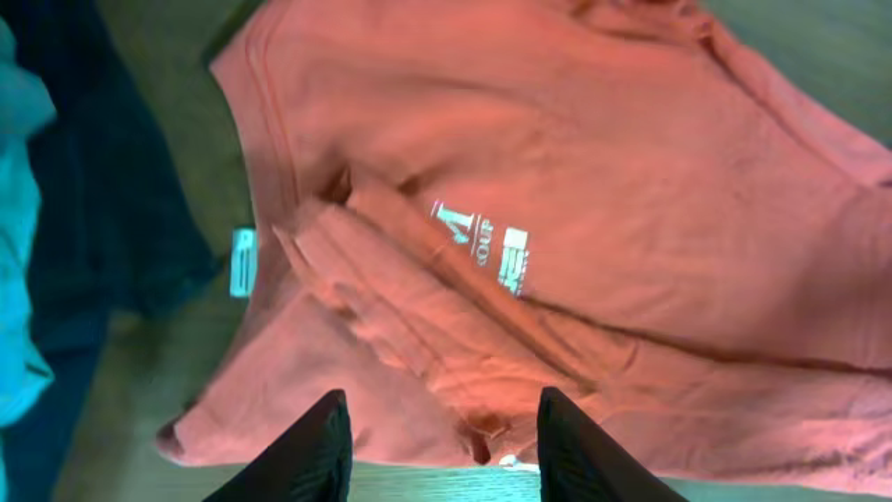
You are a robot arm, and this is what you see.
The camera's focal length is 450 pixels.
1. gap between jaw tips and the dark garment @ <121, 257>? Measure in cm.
16.5 cm.
